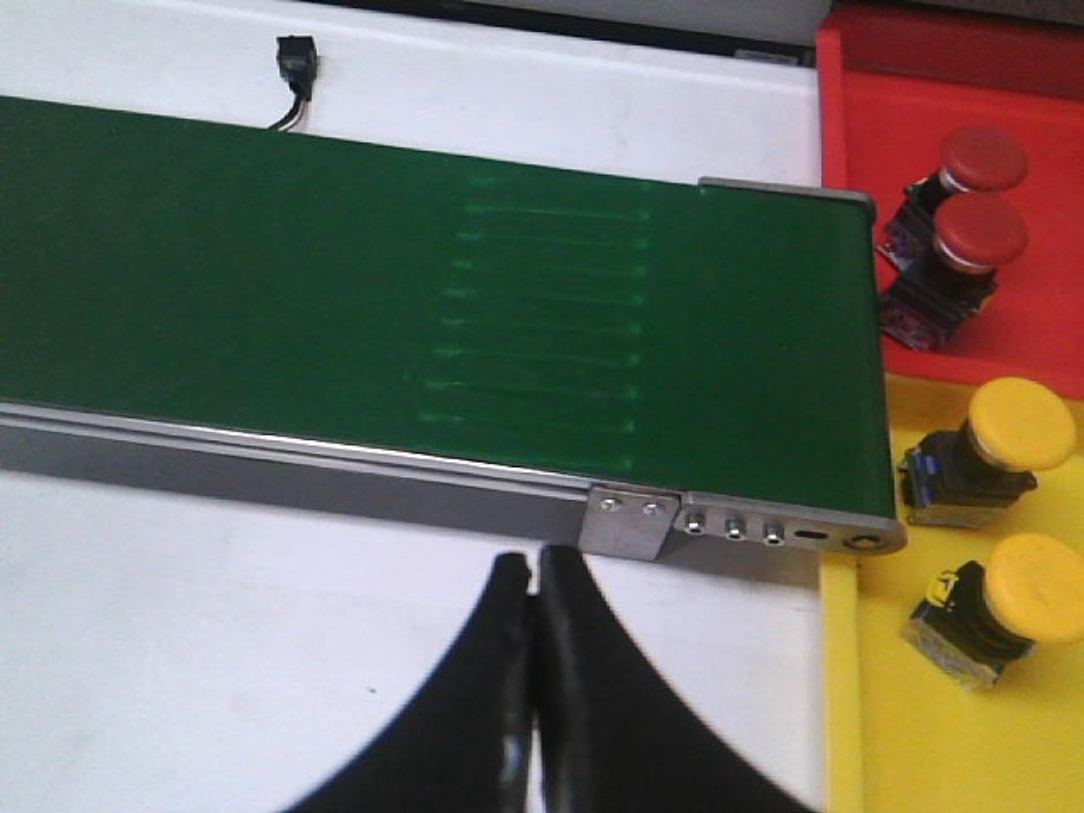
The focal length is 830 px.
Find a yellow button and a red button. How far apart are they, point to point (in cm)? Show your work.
Yellow button: pixel (1034, 583), depth ≈ 28.1 cm
Red button: pixel (984, 160), depth ≈ 37.5 cm
Gap in the image plane ≈ 17.0 cm
Depth gap = 37.5 − 28.1 = 9.4 cm
Total distance = √(gap in the image plane² + depth gap²) = √(17.0² + 9.4²) = 19.4 cm
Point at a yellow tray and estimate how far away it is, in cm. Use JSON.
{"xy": [920, 744], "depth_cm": 32.5}
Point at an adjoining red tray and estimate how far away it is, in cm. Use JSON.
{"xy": [908, 77], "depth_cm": 51.4}
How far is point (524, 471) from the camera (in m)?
0.305
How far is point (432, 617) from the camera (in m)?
0.347
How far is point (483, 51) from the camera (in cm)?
51.9
